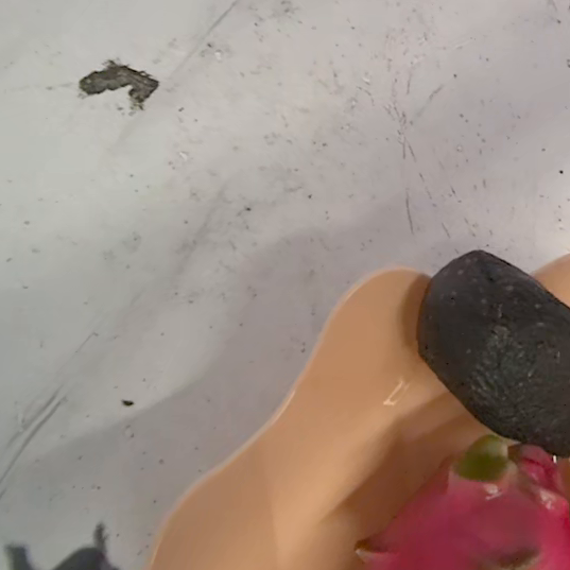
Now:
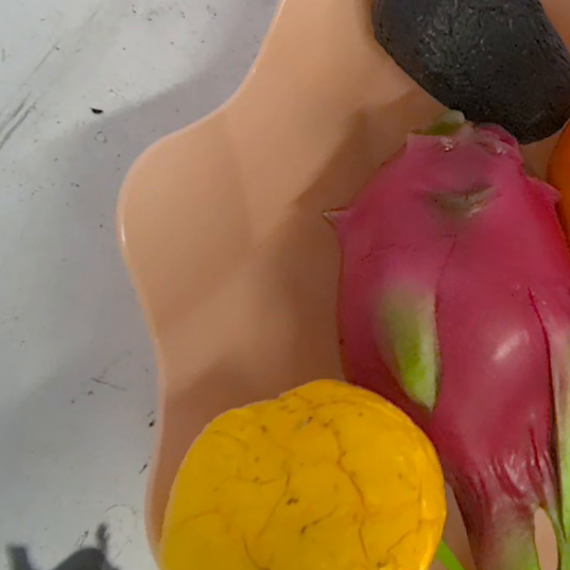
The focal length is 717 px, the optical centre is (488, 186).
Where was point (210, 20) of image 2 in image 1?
[250, 302]
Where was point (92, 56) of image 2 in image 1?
[130, 343]
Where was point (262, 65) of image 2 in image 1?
[304, 385]
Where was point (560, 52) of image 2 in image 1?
out of view
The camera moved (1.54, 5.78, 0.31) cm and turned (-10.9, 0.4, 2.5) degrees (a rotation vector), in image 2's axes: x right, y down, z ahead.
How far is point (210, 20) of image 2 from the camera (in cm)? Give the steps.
In image 1: (250, 302)
Lens distortion: small, but non-square pixels can throw off triangulation
Depth ~ 30.3 cm
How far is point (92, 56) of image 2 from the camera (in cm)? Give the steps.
In image 1: (130, 343)
Lens distortion: small, but non-square pixels can throw off triangulation
Depth ~ 28.5 cm
